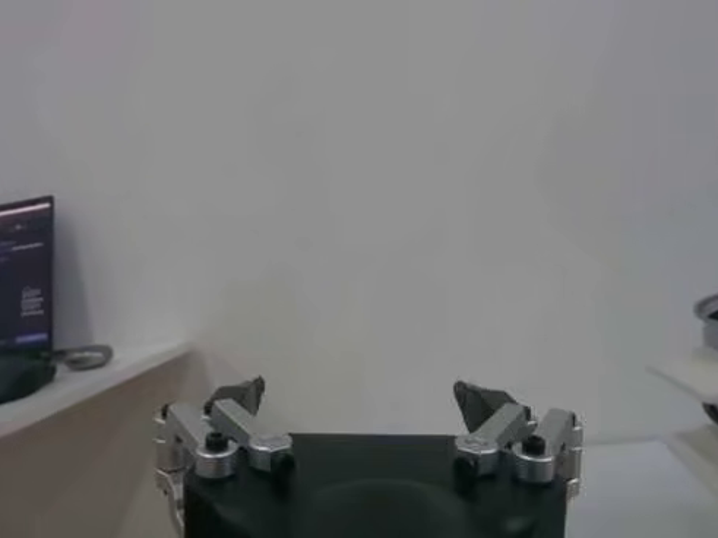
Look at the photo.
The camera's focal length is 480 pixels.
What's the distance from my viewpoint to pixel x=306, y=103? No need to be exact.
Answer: Somewhere near 69 centimetres.
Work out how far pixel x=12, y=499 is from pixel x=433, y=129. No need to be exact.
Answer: They're about 93 centimetres apart.
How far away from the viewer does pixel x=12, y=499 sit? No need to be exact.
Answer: 81 centimetres from the camera.
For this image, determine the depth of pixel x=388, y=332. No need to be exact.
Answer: Roughly 69 centimetres.
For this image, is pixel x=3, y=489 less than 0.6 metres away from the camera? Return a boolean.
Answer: false
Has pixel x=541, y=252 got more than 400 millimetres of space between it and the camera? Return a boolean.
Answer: true
